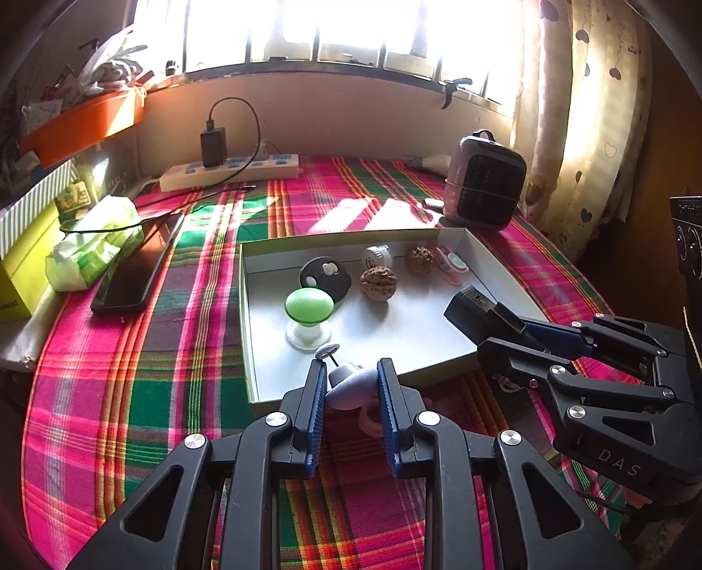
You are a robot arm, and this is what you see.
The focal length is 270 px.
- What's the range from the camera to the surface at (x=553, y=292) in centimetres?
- 28.8 cm
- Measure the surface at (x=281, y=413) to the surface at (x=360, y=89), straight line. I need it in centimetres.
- 60.0 cm
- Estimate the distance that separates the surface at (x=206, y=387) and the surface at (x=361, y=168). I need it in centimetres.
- 48.5 cm
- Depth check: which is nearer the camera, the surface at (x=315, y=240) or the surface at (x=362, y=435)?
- the surface at (x=362, y=435)
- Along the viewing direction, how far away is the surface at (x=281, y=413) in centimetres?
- 8.0 cm
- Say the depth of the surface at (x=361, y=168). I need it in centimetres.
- 50.2 cm
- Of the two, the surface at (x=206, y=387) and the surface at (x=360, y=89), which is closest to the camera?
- the surface at (x=206, y=387)
